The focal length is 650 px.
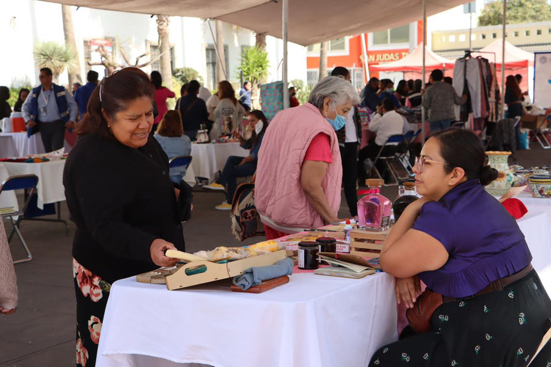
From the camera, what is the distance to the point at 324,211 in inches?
130

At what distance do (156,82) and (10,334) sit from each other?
6.64 m

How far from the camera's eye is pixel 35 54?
61.4 feet

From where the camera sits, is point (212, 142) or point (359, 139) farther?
point (212, 142)

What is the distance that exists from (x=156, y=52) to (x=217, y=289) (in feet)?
70.9

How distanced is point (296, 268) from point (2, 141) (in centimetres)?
951

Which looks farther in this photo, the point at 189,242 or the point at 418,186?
the point at 189,242

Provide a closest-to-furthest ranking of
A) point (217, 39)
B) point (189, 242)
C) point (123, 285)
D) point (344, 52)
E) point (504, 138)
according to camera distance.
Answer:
point (123, 285), point (189, 242), point (504, 138), point (217, 39), point (344, 52)

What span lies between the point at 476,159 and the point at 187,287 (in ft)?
3.48

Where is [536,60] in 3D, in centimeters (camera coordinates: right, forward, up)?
(540, 1345, 254)

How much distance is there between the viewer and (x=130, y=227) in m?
2.16

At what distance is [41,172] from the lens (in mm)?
6367

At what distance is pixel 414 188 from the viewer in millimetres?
2939

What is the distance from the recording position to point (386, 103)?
380 inches

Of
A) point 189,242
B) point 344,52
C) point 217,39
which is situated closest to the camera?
point 189,242

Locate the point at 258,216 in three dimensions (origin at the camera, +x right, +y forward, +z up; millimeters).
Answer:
(-94, 3631, -183)

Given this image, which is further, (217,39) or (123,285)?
(217,39)

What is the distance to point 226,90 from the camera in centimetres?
998

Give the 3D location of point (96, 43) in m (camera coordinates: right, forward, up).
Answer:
(-5.73, 20.78, 4.50)

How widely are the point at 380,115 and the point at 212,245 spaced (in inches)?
181

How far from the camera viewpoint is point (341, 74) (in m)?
5.67

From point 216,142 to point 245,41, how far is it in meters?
19.1

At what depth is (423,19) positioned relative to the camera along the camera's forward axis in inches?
381
